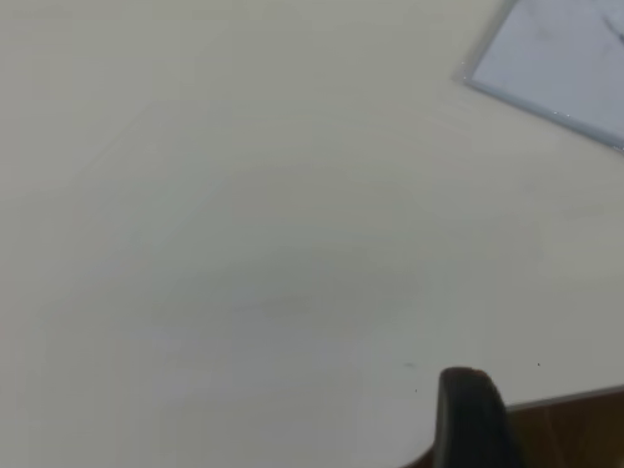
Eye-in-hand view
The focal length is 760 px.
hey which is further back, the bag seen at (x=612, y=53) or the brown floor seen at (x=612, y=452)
brown floor

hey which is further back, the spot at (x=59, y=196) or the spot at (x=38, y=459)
spot at (x=59, y=196)

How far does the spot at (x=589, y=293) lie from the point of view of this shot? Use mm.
509

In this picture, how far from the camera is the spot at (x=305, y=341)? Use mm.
495

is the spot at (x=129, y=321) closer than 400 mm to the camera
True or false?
False

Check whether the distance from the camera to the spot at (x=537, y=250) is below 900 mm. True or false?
True

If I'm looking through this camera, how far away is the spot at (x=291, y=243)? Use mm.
526

